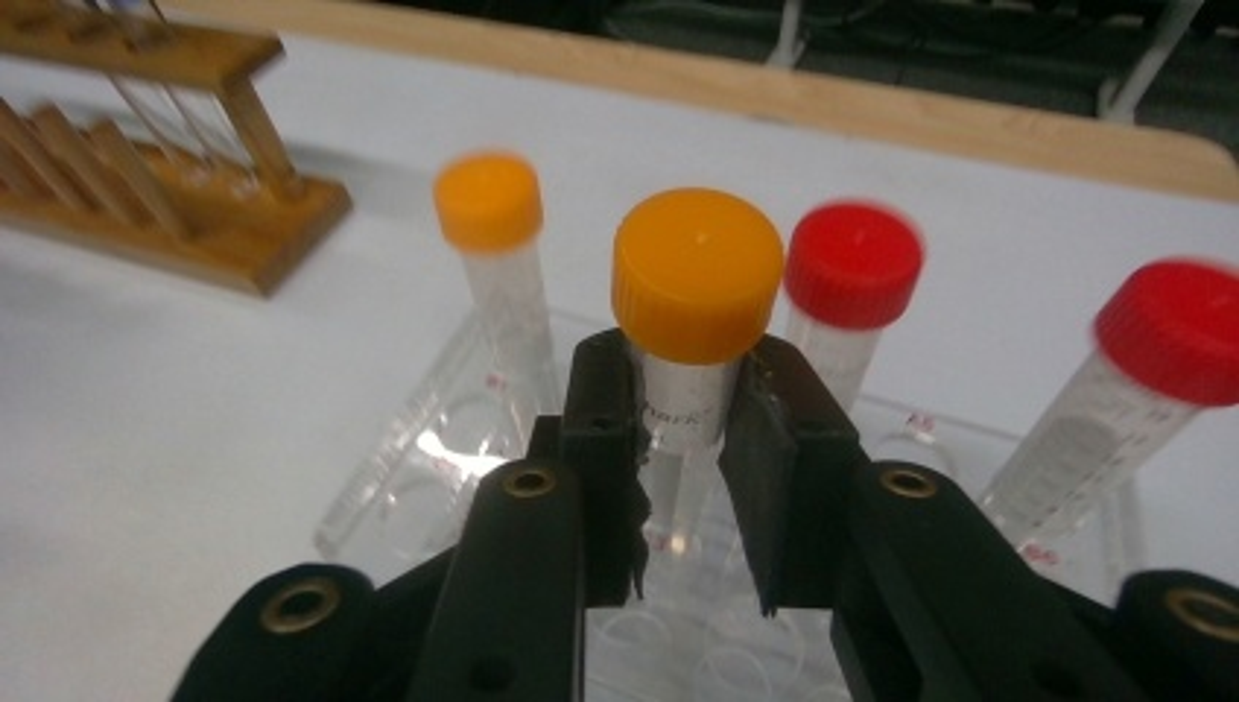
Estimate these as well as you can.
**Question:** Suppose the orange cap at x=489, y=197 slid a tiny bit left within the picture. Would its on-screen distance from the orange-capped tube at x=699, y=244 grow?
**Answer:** yes

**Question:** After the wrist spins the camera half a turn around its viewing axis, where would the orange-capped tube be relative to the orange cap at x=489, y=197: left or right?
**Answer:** left

